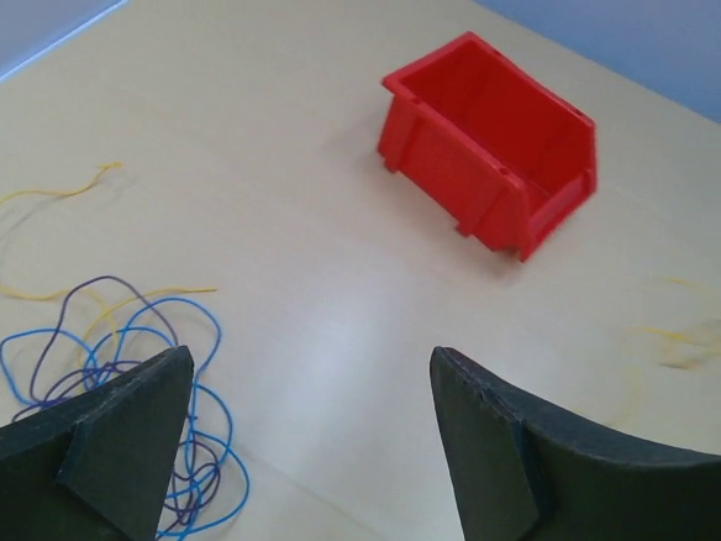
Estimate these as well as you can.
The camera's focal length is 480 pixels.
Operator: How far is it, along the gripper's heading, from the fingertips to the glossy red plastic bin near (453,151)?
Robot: Still 24.8 cm.
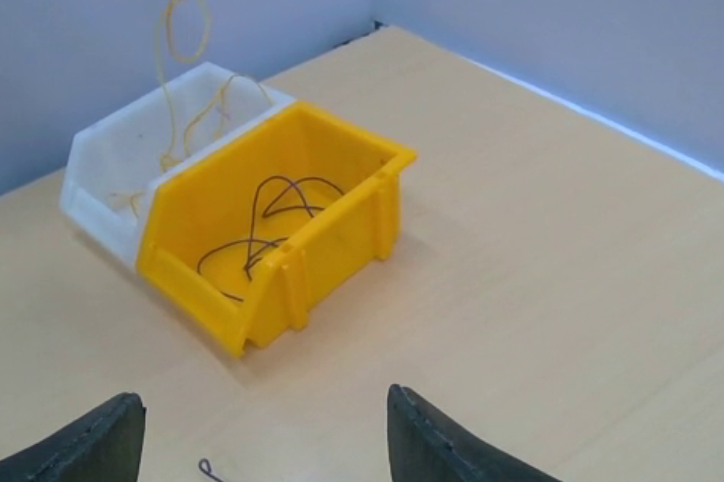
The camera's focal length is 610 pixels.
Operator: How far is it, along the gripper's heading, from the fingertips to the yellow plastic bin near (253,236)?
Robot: Still 28.5 cm.
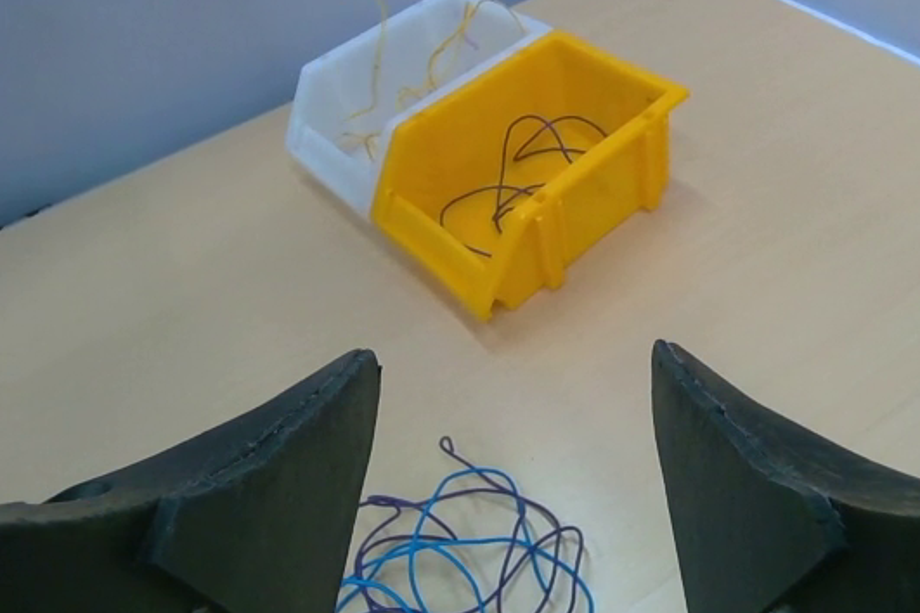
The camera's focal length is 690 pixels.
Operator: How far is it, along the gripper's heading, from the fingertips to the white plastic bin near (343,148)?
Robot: Still 31.7 cm.
